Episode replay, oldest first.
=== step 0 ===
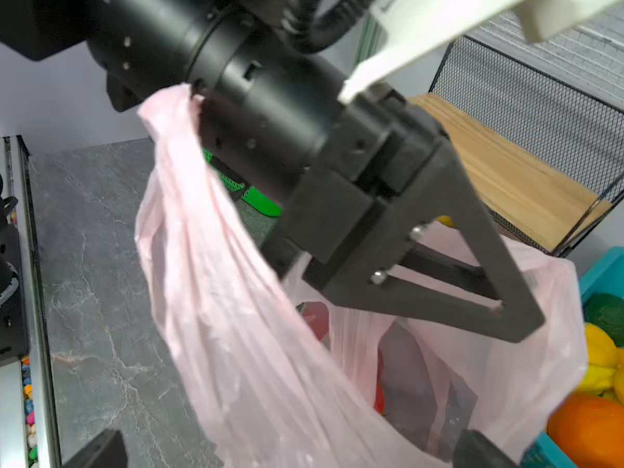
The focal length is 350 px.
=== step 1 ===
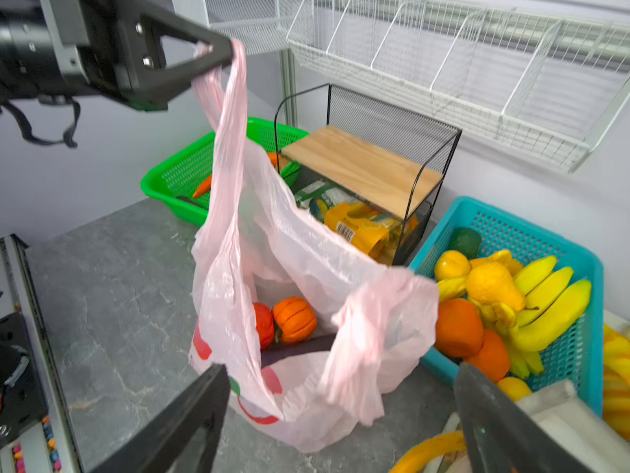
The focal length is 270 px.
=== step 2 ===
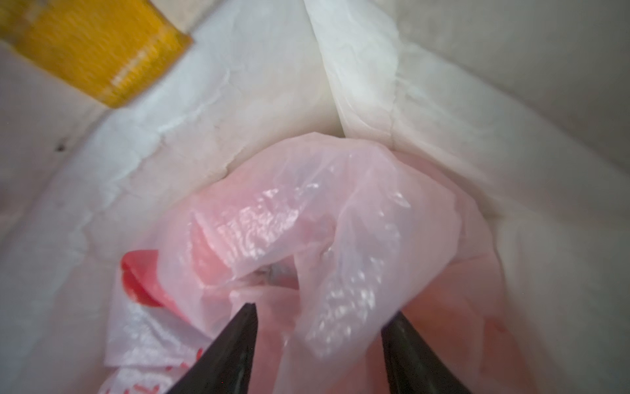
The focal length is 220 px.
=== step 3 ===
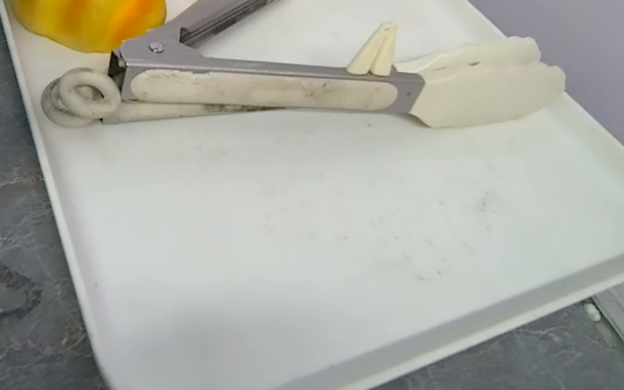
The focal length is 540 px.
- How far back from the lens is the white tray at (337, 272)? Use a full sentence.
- Measured from the camera, the white tray at (337, 272) is 219 mm away.
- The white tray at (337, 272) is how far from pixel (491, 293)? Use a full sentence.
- In the real scene, pixel (491, 293) and the white tray at (337, 272) are separated by 62 mm, point to point.
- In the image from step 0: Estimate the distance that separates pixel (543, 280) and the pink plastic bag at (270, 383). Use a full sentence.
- As the crow flies, pixel (543, 280) to the pink plastic bag at (270, 383) is 124 mm.
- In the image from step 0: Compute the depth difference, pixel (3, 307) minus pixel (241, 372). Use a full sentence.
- With pixel (241, 372) set to zero depth, pixel (3, 307) sits at 287 mm.
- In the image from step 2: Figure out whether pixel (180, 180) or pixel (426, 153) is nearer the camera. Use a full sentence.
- Between pixel (426, 153) and pixel (180, 180), the one that comes first in depth is pixel (426, 153).
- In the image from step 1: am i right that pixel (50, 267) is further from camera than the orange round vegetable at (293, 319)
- yes
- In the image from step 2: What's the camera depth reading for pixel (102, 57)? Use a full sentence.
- The depth at pixel (102, 57) is 72 mm.
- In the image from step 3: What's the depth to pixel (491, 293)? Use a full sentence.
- The depth of pixel (491, 293) is 242 mm.
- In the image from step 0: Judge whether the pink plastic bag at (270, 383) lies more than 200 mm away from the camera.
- no
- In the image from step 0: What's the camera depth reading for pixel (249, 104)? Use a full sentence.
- Relative to the camera, pixel (249, 104) sits at a depth of 124 mm.
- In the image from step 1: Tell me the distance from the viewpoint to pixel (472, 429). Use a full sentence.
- The estimated depth of pixel (472, 429) from the camera is 81 mm.
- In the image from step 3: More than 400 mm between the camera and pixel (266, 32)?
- no
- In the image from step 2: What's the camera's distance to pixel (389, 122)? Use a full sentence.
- Seen from the camera, pixel (389, 122) lies at a depth of 105 mm.
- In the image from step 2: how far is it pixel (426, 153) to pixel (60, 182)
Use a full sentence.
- The actual distance between pixel (426, 153) and pixel (60, 182) is close to 152 mm.
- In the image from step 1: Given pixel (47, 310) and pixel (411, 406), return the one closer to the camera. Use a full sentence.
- From the camera's viewpoint, the closer of pixel (47, 310) and pixel (411, 406) is pixel (411, 406).
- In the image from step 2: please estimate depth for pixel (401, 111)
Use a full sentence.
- Pixel (401, 111) has a depth from the camera of 95 mm.
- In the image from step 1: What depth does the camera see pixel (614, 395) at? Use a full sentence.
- Relative to the camera, pixel (614, 395) sits at a depth of 338 mm.
